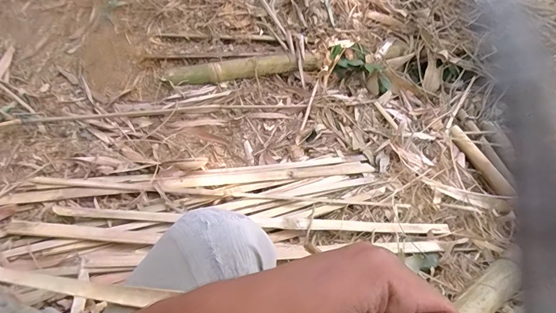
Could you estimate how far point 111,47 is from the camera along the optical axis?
103.0 cm

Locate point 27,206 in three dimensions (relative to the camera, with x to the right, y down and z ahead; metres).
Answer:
(-0.525, 0.105, 0.727)

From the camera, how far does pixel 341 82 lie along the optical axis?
49.25 inches

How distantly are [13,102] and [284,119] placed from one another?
29.14 inches

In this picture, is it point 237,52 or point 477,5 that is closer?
point 237,52

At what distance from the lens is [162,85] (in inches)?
41.43

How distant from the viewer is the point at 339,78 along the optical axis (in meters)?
1.257

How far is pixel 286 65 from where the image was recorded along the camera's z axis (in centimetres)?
117.8

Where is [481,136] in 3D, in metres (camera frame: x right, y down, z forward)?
(0.690, -0.068, 1.194)

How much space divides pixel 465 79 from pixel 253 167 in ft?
3.058

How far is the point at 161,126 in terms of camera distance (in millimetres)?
983

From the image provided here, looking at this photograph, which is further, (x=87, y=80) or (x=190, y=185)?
(x=87, y=80)

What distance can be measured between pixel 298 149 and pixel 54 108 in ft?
2.221

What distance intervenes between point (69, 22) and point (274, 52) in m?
0.658

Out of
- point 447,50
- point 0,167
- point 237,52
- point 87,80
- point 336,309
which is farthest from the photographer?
point 447,50

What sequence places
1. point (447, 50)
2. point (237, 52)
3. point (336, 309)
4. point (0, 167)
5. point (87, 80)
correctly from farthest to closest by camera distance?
point (447, 50) → point (237, 52) → point (87, 80) → point (0, 167) → point (336, 309)

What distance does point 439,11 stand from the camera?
1337 millimetres

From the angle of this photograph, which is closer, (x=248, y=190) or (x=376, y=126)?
(x=248, y=190)

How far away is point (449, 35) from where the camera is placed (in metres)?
1.341

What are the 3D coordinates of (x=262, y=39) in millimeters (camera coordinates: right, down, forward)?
(-51, -393, 1171)

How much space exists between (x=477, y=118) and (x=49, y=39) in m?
1.459

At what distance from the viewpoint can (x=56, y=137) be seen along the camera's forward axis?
879 millimetres

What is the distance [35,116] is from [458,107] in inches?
53.51
